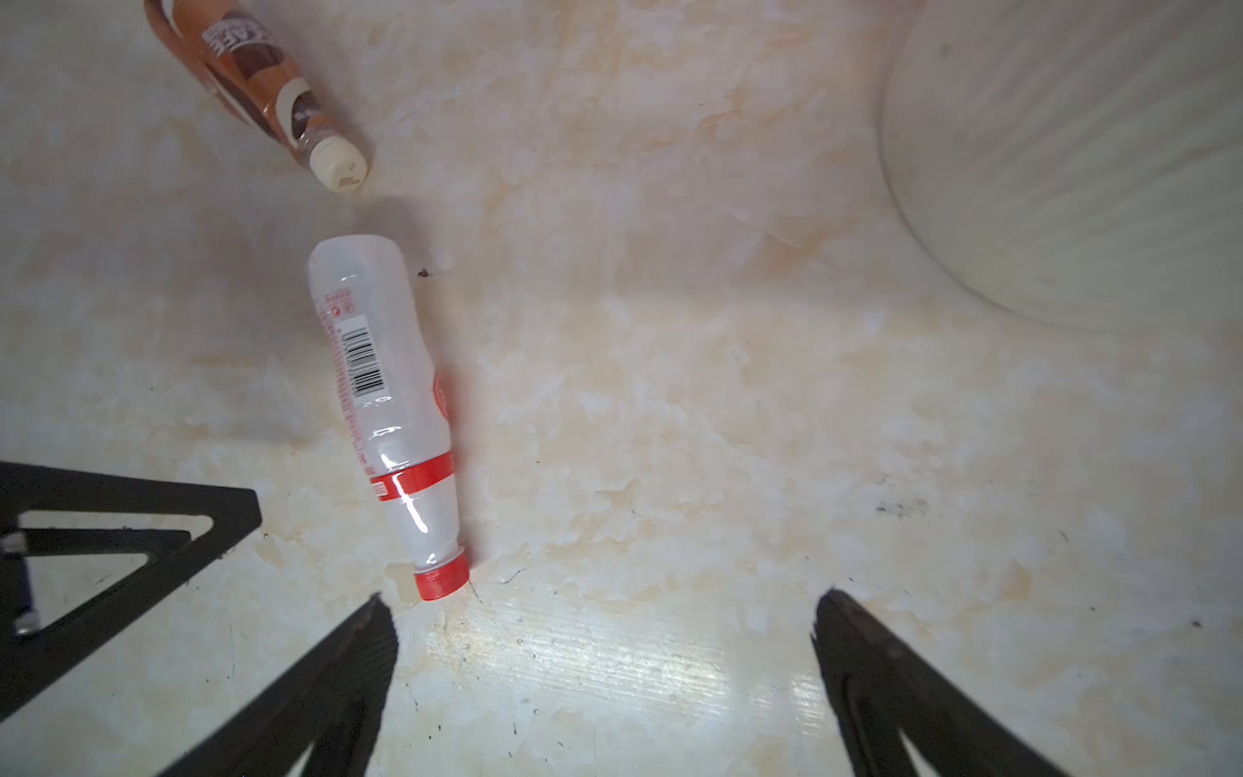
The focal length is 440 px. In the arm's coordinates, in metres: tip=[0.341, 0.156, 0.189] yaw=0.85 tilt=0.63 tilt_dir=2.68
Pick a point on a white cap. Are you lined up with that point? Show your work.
White cap: pixel (338, 166)
Spot straight below the gripper: (653, 499)
Offset right in the image ≈ -0.204 m
Offset up in the image ≈ 0.207 m
Image right, in the arm's axes = (cos(yaw), sin(yaw)) = (cos(0.85), sin(0.85)) = (0.660, 0.751)
Image up, in the arm's axes = (-sin(yaw), cos(yaw)) = (-0.751, 0.660)
Move = offset right · image right + offset up · image up = -0.204 · (0.660, 0.751) + 0.207 · (-0.751, 0.660) = (-0.290, -0.017) m
Target = tip + move = (0.341, 0.156) + (-0.290, -0.017) = (0.051, 0.139) m
Length of the move = √((-0.290)² + (-0.017)²) = 0.290 m
Lined up (within 0.02 m)? 0.290 ≥ 0.02, so no
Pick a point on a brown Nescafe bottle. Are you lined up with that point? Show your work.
Brown Nescafe bottle: pixel (213, 36)
Spot straight below the gripper: (653, 499)
Offset right in the image ≈ -0.271 m
Offset up in the image ≈ 0.277 m
Image right, in the arm's axes = (cos(yaw), sin(yaw)) = (cos(0.85), sin(0.85)) = (0.660, 0.751)
Image up, in the arm's axes = (-sin(yaw), cos(yaw)) = (-0.751, 0.660)
Move = offset right · image right + offset up · image up = -0.271 · (0.660, 0.751) + 0.277 · (-0.751, 0.660) = (-0.387, -0.021) m
Target = tip + move = (0.341, 0.156) + (-0.387, -0.021) = (-0.046, 0.135) m
Length of the move = √((-0.387)² + (-0.021)²) = 0.388 m
Lined up (within 0.02 m)? 0.388 ≥ 0.02, so no
